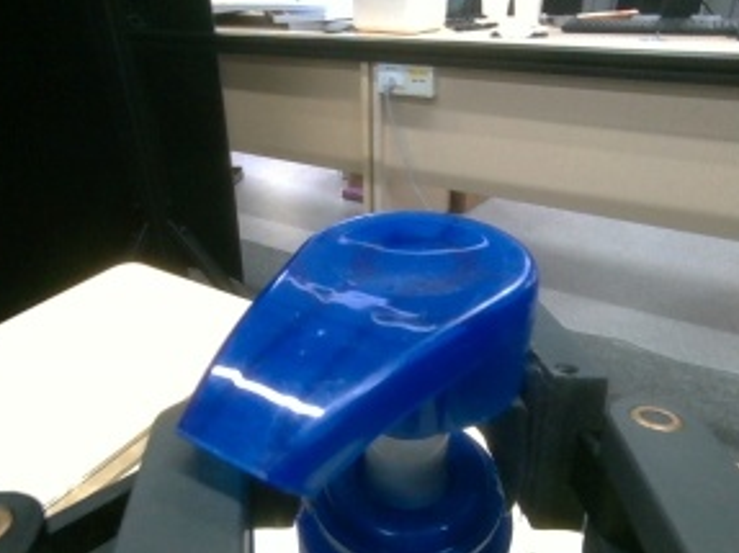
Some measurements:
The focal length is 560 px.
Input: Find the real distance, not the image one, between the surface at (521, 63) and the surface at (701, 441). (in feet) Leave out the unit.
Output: 3.3
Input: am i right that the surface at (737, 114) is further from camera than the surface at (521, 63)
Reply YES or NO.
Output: YES
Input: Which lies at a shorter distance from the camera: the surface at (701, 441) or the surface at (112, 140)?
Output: surface at (701, 441)
